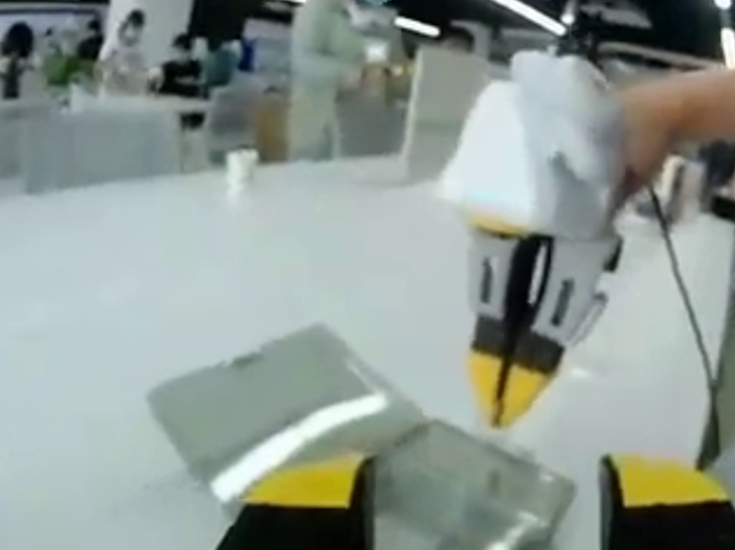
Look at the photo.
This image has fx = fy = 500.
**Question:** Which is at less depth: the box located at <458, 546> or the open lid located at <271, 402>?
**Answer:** the box

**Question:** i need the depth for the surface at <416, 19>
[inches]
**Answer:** 193.5 inches

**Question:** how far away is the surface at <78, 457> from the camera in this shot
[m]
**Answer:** 0.317 meters

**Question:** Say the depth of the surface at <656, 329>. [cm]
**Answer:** 59.7 centimeters

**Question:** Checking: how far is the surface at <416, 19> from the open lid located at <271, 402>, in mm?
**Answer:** 5429 millimeters

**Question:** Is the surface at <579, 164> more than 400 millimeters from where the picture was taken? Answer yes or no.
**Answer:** no

